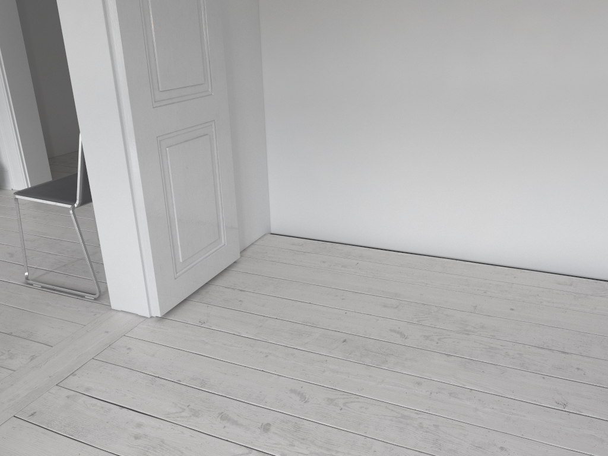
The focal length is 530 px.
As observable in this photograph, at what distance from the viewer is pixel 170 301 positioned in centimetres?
229

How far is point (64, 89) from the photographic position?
5361 mm

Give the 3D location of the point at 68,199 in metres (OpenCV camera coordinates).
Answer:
(-1.09, -0.12, 2.43)

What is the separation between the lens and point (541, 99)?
240 cm

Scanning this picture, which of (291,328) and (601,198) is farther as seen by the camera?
(601,198)

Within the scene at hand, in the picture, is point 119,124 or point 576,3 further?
point 576,3

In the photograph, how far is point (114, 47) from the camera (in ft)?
6.24

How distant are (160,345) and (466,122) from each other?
5.73ft

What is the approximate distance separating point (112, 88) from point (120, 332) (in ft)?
3.21

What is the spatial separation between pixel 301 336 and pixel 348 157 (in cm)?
115

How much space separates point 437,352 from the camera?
6.53 feet

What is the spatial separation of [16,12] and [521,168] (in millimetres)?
3713

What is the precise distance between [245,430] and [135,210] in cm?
99

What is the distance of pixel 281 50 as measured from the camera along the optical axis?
9.28 feet

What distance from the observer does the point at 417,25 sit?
2509mm

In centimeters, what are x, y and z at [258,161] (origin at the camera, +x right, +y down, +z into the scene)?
(-26, -37, 300)

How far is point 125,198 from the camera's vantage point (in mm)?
2106

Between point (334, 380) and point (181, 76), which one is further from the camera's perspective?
point (181, 76)

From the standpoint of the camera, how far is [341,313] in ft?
7.46

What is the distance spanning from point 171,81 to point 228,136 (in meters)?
0.49

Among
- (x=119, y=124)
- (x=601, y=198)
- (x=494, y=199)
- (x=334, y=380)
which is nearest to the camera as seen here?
(x=334, y=380)

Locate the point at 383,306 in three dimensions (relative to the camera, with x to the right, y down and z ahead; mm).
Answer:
(349, 354, 2318)

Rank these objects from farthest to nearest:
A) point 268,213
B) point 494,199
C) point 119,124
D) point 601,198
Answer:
point 268,213
point 494,199
point 601,198
point 119,124
